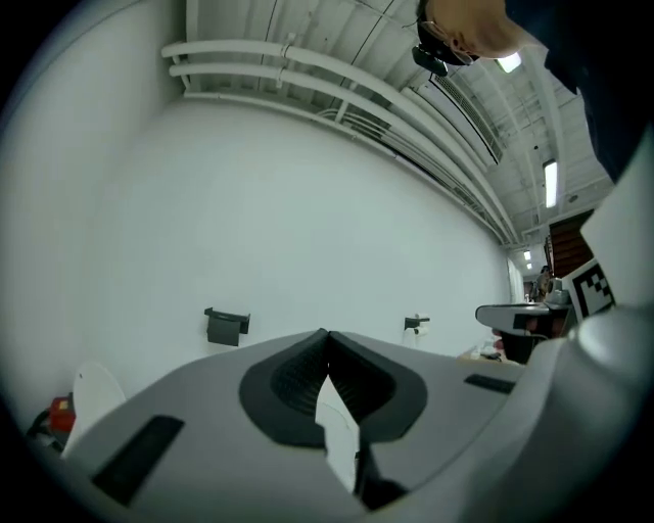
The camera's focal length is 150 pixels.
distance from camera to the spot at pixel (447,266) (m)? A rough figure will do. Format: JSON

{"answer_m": 1.27}

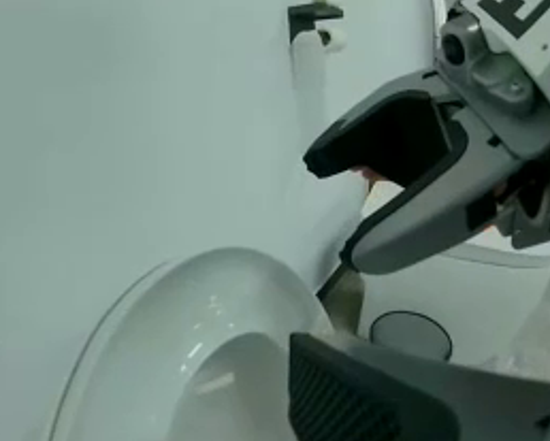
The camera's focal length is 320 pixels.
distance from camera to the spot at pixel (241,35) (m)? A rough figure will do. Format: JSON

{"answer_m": 0.62}

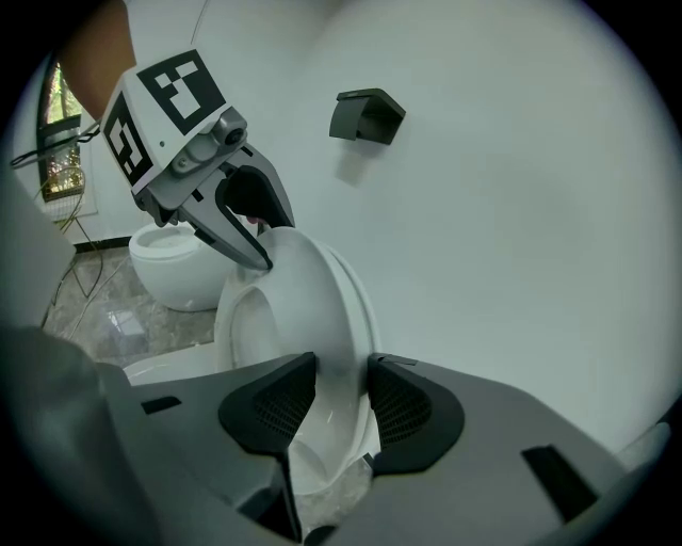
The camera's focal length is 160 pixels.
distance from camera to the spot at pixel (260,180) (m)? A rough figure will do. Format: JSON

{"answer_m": 0.14}

